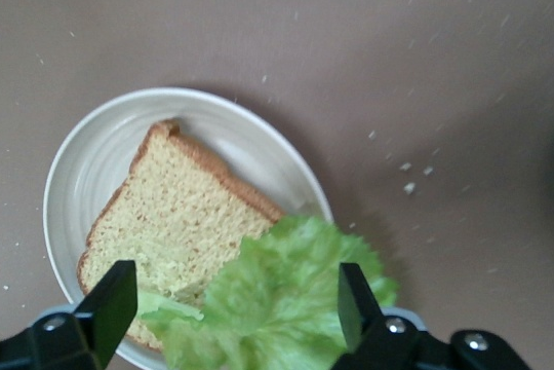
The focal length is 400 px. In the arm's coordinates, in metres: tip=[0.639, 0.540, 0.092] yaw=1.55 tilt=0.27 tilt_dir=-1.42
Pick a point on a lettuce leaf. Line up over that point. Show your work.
Lettuce leaf: pixel (268, 322)
Spot straight below the gripper: (264, 239)
Error right in the picture ≈ 0.009 m
Error up in the picture ≈ -0.028 m
Picture right, in the arm's axes = (cos(yaw), sin(yaw)) = (cos(1.55), sin(1.55)) = (0.021, 1.000)
Picture up, in the arm's axes = (-sin(yaw), cos(yaw)) = (-1.000, 0.021)
Move = error right × picture right + error up × picture up = 0.009 × (0.021, 1.000) + (-0.028) × (-1.000, 0.021) = (0.028, 0.008) m
Goal = tip + move = (0.639, 0.540) + (0.028, 0.008) = (0.667, 0.548) m
Length of the move = √(0.028² + 0.008²) = 0.029 m
Lined up to begin with (within 0.02 m)? 0.029 ≥ 0.02, so no
